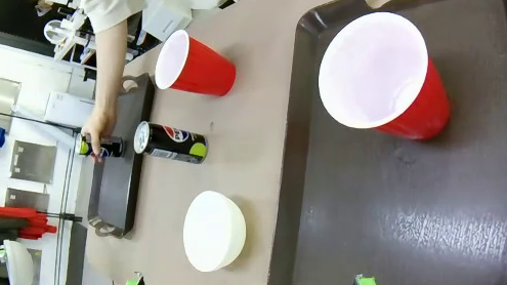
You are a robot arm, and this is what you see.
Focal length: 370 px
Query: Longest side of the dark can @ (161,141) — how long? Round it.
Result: My estimate is 0.12m.
